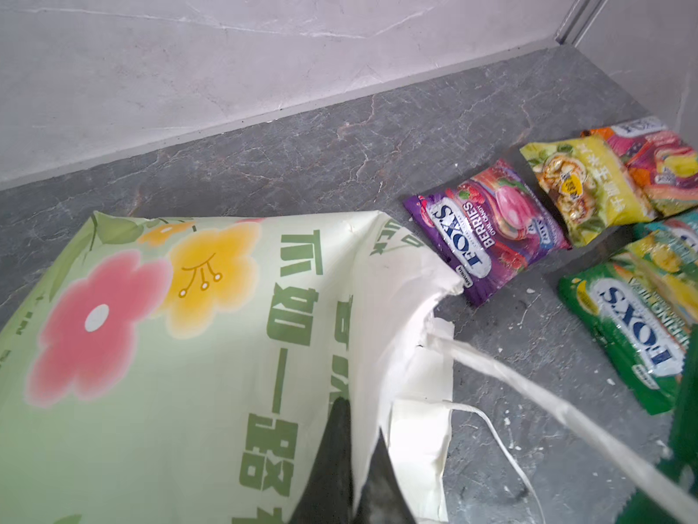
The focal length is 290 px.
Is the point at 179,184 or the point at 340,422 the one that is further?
the point at 179,184

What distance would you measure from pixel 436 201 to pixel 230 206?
0.805 ft

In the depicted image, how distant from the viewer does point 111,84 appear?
32.6 centimetres

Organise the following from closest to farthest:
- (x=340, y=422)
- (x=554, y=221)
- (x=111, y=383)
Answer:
(x=340, y=422) < (x=111, y=383) < (x=554, y=221)

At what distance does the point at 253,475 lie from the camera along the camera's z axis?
0.10 meters

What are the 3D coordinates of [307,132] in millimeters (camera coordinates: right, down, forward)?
(-57, -169, 400)

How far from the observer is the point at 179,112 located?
380mm

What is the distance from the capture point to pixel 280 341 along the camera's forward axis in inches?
4.37

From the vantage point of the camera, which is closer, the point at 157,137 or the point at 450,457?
the point at 450,457

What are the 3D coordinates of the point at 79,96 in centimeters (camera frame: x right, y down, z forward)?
(-30.0, -17.3, 32.2)

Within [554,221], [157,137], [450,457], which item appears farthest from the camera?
[157,137]

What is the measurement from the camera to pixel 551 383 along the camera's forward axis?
291mm

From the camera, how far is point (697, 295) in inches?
11.98

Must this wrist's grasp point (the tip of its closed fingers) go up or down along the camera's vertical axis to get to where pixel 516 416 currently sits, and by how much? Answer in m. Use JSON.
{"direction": "down", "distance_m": 0.088}

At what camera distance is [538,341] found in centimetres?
30.6

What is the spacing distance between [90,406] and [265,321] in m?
0.07

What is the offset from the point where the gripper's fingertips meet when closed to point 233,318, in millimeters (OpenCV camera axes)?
(-46, -26, 21)

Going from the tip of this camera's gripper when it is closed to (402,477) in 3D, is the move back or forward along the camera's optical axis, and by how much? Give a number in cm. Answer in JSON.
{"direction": "forward", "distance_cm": 1.8}

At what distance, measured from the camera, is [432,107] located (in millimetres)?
436

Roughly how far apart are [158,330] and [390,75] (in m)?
0.47

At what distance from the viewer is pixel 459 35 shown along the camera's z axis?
46.0 cm

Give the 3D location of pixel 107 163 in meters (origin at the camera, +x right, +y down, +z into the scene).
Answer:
(-0.297, -0.115, 0.360)

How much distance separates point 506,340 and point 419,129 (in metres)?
0.28

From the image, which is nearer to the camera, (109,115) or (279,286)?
(279,286)

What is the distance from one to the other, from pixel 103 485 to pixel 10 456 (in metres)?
0.04

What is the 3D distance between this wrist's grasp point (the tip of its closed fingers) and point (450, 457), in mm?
218

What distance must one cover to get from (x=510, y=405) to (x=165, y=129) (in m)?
0.51
